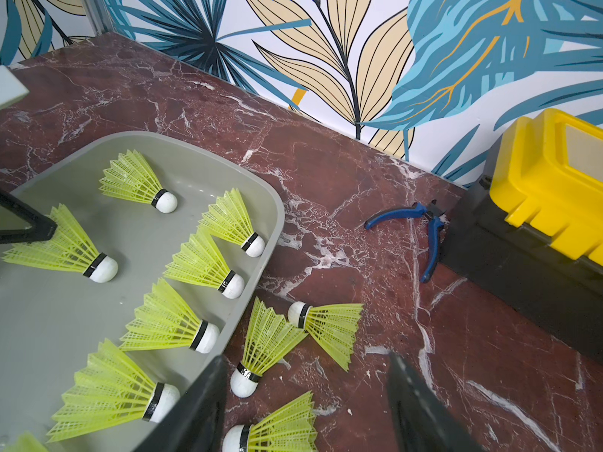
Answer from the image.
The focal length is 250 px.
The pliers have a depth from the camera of 401 millimeters.
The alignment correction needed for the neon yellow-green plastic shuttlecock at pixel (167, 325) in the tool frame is 126 millimeters to the left and 91 millimeters down.
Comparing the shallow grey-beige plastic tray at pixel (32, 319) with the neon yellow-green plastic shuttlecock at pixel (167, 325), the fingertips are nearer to the neon yellow-green plastic shuttlecock.
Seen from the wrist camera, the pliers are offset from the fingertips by 175 millimeters to the right.
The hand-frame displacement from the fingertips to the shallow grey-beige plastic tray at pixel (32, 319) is 271 millimeters to the left, 103 millimeters down and 119 millimeters forward.
